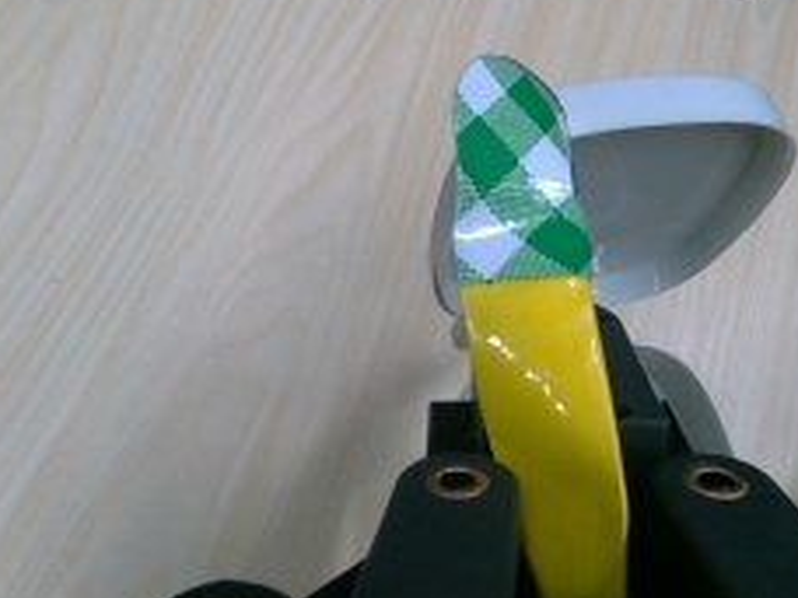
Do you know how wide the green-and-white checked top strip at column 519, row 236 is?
roughly 0.5 inches
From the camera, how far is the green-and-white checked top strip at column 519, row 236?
roughly 3.4 inches
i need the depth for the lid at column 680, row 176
roughly 6.8 inches
